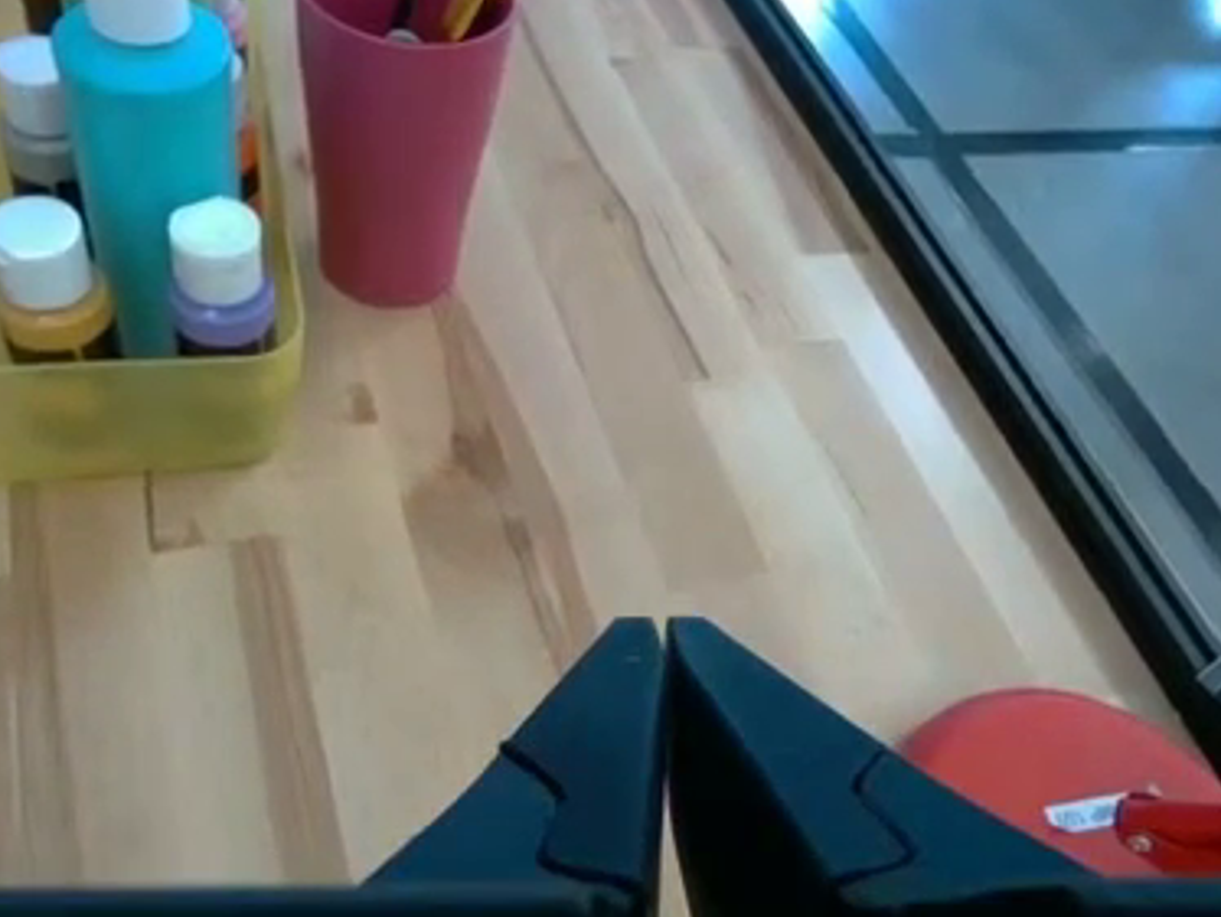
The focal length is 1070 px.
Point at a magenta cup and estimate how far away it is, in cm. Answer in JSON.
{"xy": [403, 96], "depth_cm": 36.0}
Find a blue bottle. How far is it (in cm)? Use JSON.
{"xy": [142, 44], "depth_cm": 29.5}
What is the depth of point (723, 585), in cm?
40.2
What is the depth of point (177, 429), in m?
0.358
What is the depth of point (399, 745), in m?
0.343
